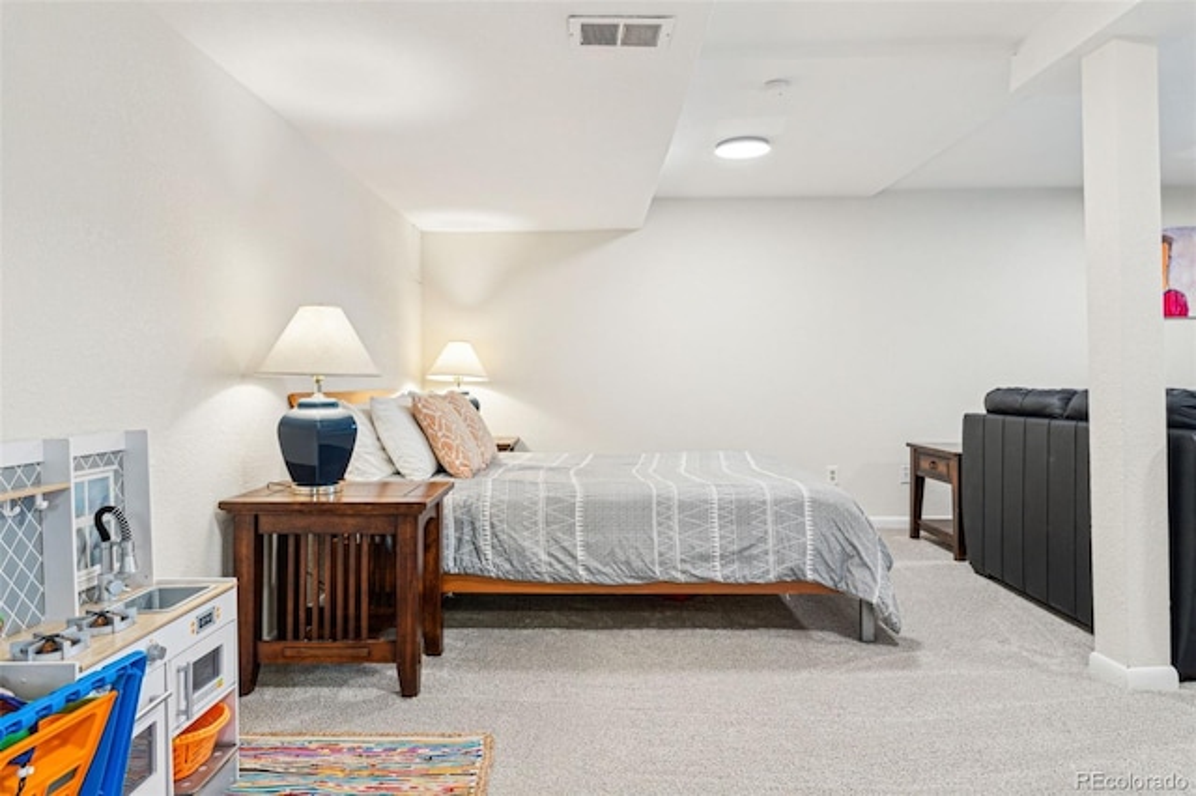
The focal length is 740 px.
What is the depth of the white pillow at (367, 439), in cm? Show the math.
Edges: (366, 408), (366, 480)
Physical size ≈ 31.9 cm
Size in pixels = 480 - 408 = 72 px
Depth = focal length * physical size / size in pixels = 740 * 31.9 / 72 = 327.9 cm
